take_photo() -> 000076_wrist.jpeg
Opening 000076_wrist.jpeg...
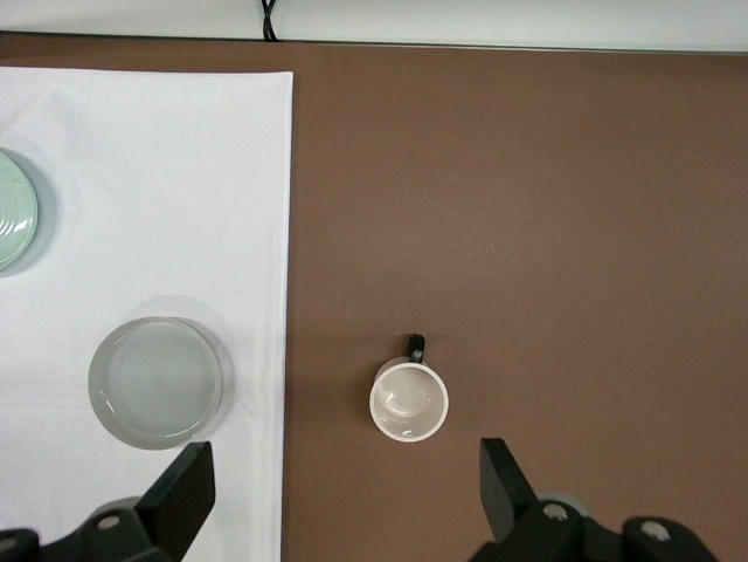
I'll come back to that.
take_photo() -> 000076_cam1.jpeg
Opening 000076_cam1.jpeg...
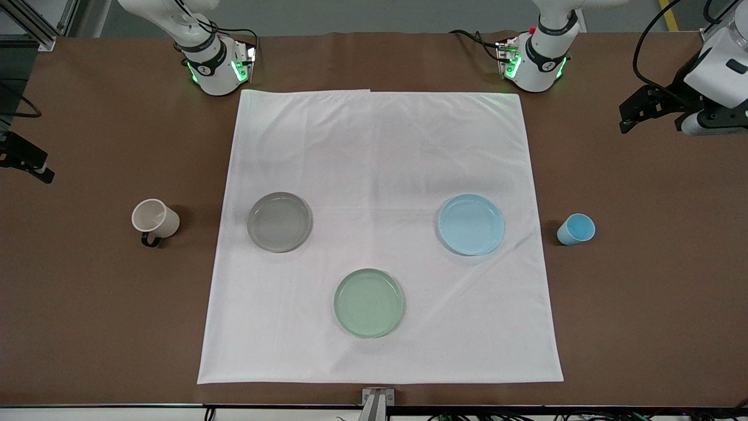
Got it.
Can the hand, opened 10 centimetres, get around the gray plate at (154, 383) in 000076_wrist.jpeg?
no
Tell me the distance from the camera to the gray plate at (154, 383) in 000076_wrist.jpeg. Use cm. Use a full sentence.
The distance from the camera to the gray plate at (154, 383) in 000076_wrist.jpeg is 63.7 centimetres.
